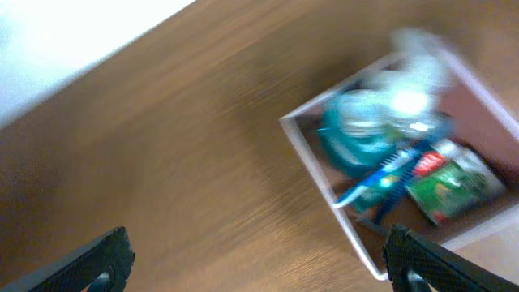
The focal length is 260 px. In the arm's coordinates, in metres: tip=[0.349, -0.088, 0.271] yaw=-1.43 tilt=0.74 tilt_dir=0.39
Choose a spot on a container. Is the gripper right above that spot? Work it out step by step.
Container: at (487, 126)
Where the gripper would land: (302, 221)
Gap right in the image ≈ 0.209 m
Gap up in the image ≈ 0.104 m
Image right, in the arm's axes = (cos(yaw), sin(yaw)) = (cos(-1.43), sin(-1.43)) = (0.140, -0.990)
Image up, in the arm's axes = (-sin(yaw), cos(yaw)) = (0.990, 0.140)
Move = gap right × image right + gap up × image up = 0.209 × (0.140, -0.990) + 0.104 × (0.990, 0.140) = (0.132, -0.192) m
Target = tip + move = (0.349, -0.088) + (0.132, -0.192) = (0.481, -0.280) m
Length of the move = √(0.132² + (-0.192)²) = 0.233 m
Lined up (within 0.02 m)? 0.233 ≥ 0.02, so no
